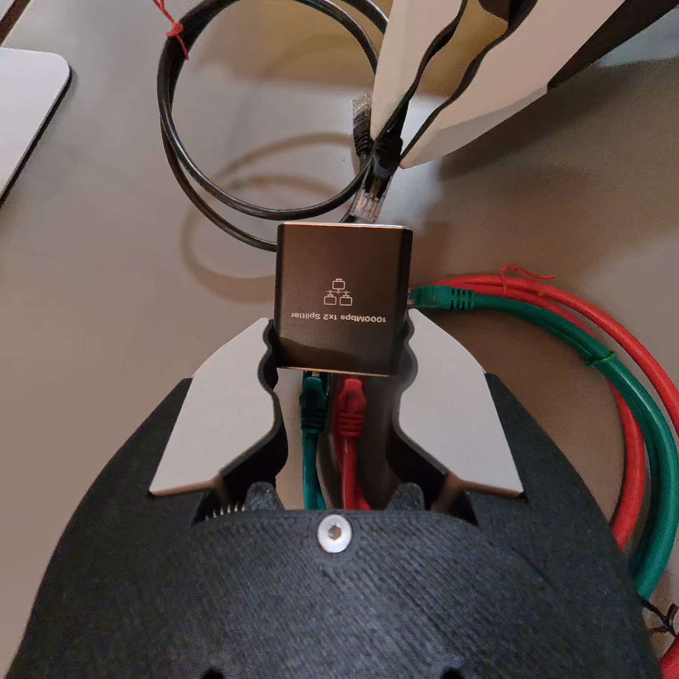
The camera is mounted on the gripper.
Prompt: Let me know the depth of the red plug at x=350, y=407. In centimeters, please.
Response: approx. 12 centimeters

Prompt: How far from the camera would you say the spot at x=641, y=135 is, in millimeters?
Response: approx. 171 millimeters

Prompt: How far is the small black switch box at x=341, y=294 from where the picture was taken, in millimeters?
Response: approx. 109 millimeters

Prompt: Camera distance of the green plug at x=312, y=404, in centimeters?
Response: approx. 13 centimeters

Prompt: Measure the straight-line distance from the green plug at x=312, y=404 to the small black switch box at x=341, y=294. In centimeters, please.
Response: approx. 5 centimeters

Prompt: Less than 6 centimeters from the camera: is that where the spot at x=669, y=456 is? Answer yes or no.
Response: no

